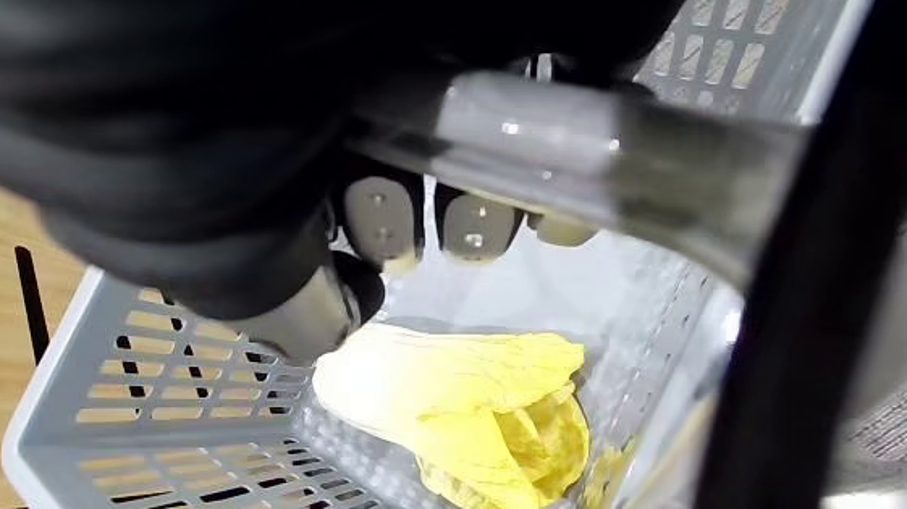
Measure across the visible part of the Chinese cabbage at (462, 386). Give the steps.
Real span ~ 10.6 cm
Edge pixels: (426, 485), (482, 333)
Span in pixels = sqrt((482 - 426)**2 + (485 - 333)**2) = 162 px
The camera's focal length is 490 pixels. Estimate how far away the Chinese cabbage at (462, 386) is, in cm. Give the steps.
Depth = focal length * real span / span in pixels = 490 * 10.6 / 162 = 32.1 cm
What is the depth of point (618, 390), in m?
0.28
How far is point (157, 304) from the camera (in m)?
0.26
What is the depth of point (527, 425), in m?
0.29
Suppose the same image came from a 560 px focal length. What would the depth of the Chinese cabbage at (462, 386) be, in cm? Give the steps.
Depth = focal length * real span / span in pixels = 560 * 10.6 / 162 = 36.6 cm
